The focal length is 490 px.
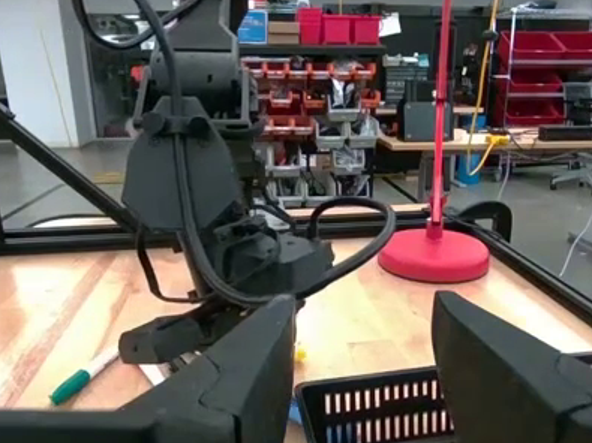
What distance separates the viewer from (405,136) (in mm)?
2316

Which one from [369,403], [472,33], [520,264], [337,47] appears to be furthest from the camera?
[472,33]

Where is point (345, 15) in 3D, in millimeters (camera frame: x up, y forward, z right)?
(944, 2215, 228)

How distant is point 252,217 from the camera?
35.8cm

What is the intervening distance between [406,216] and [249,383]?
2.538 ft

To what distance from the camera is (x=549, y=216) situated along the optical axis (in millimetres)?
3438

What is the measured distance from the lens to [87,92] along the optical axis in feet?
16.768

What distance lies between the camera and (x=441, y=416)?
1.105ft

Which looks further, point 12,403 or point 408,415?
point 12,403

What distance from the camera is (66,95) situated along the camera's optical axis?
5072 mm

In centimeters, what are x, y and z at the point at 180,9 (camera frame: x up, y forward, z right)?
(16.8, 38.6, -9.1)

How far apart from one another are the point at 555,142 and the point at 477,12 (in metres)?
2.894

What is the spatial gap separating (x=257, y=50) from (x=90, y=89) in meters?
3.550

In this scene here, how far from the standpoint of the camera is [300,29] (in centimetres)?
220.1

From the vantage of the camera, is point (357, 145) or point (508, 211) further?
point (357, 145)

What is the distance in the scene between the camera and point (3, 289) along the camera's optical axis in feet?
1.980

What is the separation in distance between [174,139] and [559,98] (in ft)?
12.718

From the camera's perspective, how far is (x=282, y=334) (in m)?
0.084

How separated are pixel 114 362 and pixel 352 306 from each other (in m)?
0.252

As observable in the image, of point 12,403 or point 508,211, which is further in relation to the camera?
point 508,211

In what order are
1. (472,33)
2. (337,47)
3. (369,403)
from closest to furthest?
1. (369,403)
2. (337,47)
3. (472,33)

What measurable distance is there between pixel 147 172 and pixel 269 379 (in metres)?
0.221

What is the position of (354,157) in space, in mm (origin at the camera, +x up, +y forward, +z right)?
(304, 2310, 281)
